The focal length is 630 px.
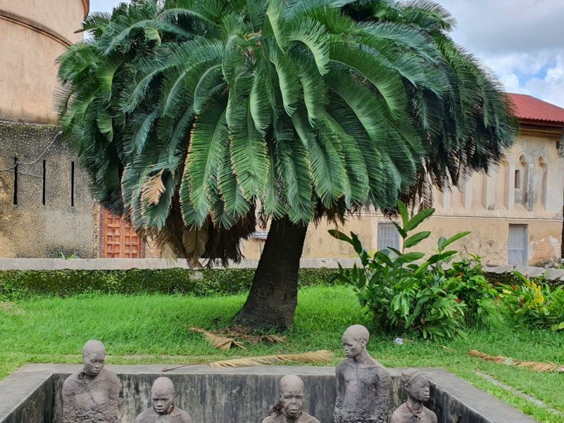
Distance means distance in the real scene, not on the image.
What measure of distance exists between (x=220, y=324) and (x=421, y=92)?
12.8 ft

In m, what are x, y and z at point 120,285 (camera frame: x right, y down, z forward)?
(-2.94, 1.35, 11.39)

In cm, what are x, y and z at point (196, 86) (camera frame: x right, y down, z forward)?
(-84, -122, 622)

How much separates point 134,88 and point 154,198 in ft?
4.27

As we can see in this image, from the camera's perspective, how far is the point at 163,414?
4.52 meters

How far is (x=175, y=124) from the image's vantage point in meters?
6.70

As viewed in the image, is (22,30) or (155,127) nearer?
(155,127)

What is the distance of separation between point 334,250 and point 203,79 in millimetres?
11567

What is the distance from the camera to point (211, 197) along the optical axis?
20.3ft

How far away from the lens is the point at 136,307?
9541 millimetres

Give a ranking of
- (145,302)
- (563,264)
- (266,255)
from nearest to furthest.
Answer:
1. (266,255)
2. (145,302)
3. (563,264)

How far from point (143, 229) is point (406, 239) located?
374 cm

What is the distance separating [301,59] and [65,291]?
6729 millimetres

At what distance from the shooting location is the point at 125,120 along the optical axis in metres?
6.91

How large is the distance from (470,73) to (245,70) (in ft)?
9.42

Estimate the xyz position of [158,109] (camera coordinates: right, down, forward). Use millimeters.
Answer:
(-1307, -1082, 6689)

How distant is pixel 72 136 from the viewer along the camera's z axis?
27.6ft

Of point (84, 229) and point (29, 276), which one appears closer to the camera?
point (29, 276)

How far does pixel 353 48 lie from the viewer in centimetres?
647

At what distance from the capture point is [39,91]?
1470 centimetres

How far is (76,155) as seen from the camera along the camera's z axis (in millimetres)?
13152

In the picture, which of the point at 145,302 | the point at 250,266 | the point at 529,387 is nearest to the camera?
the point at 529,387

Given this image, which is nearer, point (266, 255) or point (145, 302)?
point (266, 255)
